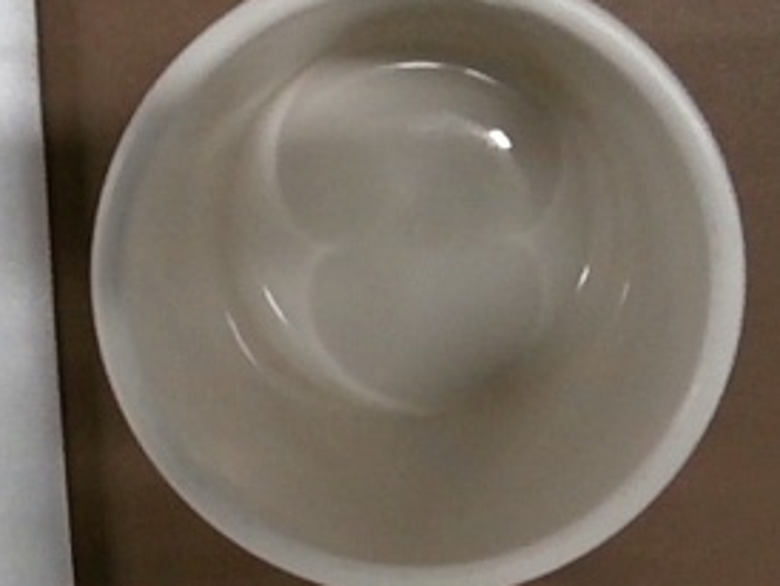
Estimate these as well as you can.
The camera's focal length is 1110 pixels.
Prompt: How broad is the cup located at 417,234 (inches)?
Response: 4.2 inches

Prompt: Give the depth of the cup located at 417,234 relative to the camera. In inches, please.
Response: 9.6 inches

